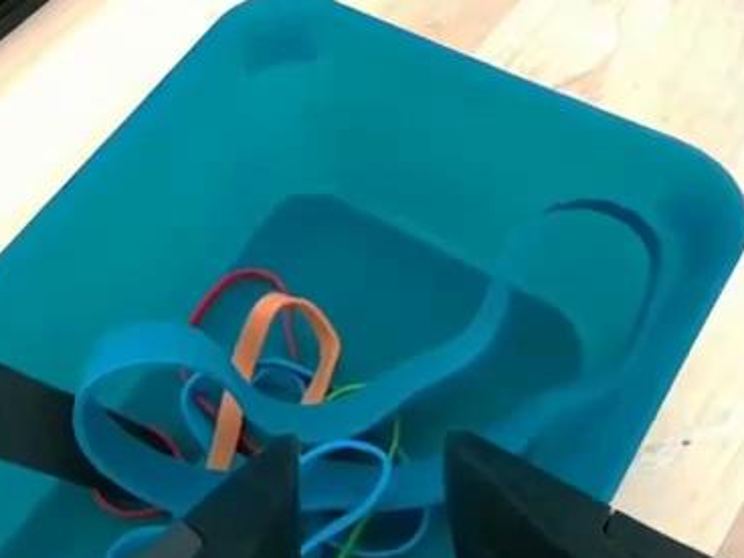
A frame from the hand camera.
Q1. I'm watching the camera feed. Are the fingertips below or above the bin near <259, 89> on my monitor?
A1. Below.

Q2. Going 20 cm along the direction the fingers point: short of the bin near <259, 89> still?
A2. No.

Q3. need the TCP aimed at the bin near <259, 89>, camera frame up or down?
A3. Up.

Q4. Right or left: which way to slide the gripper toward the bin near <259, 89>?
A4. Left.

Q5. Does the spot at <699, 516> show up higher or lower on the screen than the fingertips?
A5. Lower.

